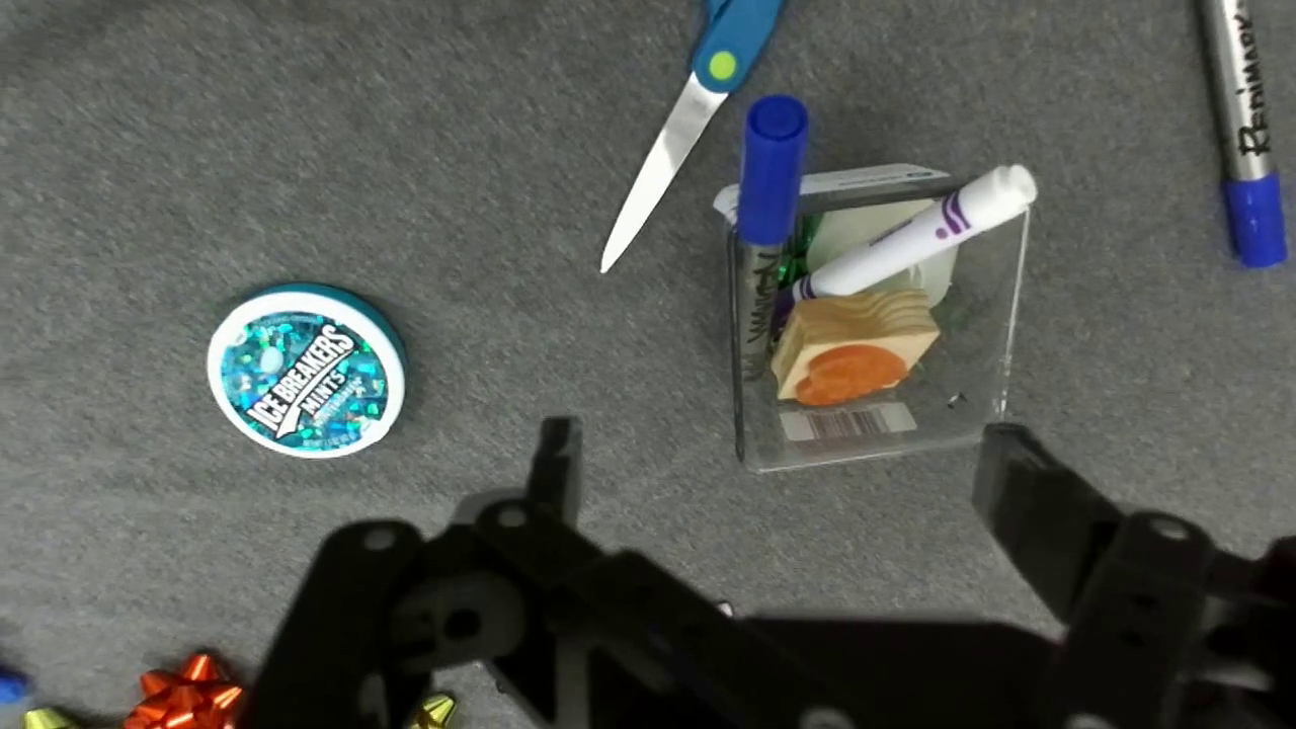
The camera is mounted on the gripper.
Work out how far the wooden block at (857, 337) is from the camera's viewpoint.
10.5 in from the camera.
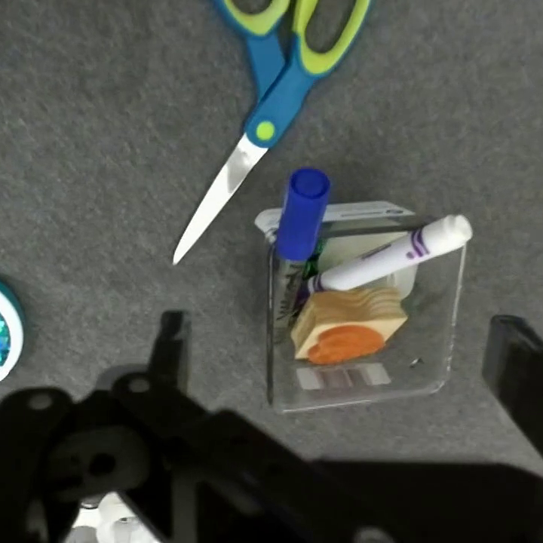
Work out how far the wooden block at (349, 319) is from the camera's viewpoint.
11.2 in from the camera.
